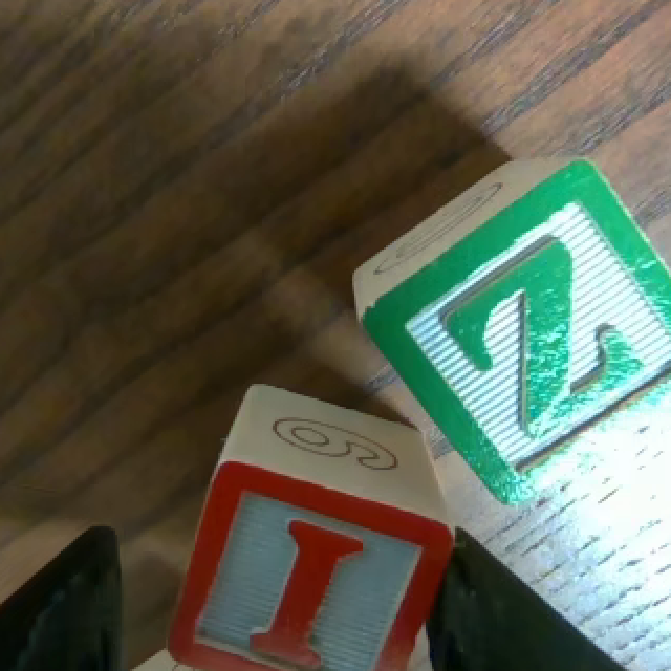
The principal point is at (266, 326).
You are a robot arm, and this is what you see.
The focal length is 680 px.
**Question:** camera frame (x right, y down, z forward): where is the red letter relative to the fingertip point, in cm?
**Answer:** (0.8, -0.7, -1.4)

